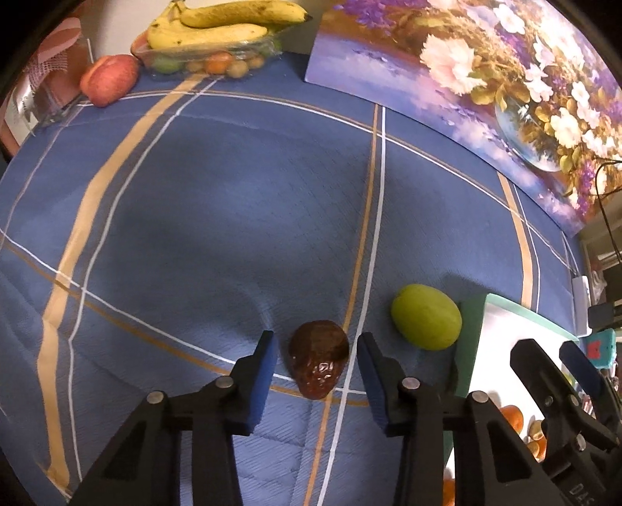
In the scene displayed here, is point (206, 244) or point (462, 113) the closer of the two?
point (206, 244)

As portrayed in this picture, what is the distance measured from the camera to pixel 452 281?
0.168 m

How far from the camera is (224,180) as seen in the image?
0.504ft

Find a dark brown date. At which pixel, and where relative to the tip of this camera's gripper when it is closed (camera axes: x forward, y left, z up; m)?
(319, 357), offset (-0.021, -0.003, -0.006)

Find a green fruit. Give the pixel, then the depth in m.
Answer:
[426, 316], 0.126 m

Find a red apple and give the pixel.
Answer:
(109, 79)

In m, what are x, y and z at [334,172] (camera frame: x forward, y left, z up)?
(0.173, -0.015, 0.078)

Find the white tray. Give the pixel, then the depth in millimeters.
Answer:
(472, 338), 138 millimeters

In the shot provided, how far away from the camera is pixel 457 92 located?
178 mm

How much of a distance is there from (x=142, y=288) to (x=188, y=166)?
96 mm

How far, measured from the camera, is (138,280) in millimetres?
125

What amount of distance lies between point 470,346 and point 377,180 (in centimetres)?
14.6

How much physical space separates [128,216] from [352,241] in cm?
16.5

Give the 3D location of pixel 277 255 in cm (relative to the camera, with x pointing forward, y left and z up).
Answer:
(14.7, 2.3, 1.1)

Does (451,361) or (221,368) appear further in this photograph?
(451,361)

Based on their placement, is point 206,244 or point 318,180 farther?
point 318,180

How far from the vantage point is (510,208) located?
222 mm

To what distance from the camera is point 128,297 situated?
4.72 inches

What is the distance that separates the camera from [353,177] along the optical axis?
6.88 inches

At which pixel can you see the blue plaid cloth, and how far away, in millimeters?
(194, 217), 142 millimeters

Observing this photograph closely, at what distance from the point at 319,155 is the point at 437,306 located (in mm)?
141

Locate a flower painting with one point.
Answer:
(485, 90)

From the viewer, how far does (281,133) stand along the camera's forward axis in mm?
175
